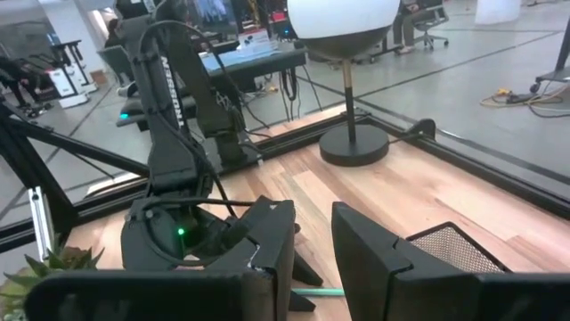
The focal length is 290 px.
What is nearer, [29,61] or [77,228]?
[77,228]

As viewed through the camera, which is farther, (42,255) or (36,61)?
(36,61)

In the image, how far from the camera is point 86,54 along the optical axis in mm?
4393

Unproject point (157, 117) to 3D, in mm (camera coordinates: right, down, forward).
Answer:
(-159, -55, 355)

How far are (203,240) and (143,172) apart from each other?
31.9 cm

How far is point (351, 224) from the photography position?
0.275ft

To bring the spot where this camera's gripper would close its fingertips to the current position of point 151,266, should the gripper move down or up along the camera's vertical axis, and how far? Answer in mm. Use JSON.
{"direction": "down", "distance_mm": 86}

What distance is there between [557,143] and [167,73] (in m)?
2.666

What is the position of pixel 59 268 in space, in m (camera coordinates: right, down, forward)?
(-0.275, 0.130, 0.347)

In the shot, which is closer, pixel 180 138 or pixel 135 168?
pixel 180 138

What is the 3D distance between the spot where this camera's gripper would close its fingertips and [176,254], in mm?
236

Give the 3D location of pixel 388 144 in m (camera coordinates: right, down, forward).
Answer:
(0.221, -0.039, 0.623)

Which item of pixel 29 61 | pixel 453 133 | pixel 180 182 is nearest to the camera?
pixel 180 182

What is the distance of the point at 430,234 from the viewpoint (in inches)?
16.18

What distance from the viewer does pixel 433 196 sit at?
18.95 inches

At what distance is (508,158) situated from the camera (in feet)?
6.499

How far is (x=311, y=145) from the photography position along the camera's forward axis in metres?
0.718

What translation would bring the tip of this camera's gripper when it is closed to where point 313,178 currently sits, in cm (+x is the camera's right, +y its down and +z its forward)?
(4.4, 1.6, 48.2)

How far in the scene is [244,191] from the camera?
596mm

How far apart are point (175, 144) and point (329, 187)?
302mm

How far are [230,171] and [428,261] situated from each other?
2.031 feet

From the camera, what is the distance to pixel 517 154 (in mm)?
2004

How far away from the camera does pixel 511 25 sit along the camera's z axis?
3.850 m

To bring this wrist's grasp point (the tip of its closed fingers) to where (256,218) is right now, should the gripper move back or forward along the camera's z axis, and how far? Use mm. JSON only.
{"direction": "forward", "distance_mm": 236}

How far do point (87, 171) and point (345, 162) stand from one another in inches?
118.21

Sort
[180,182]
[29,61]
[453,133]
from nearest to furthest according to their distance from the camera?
1. [180,182]
2. [453,133]
3. [29,61]

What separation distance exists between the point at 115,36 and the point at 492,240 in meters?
0.545
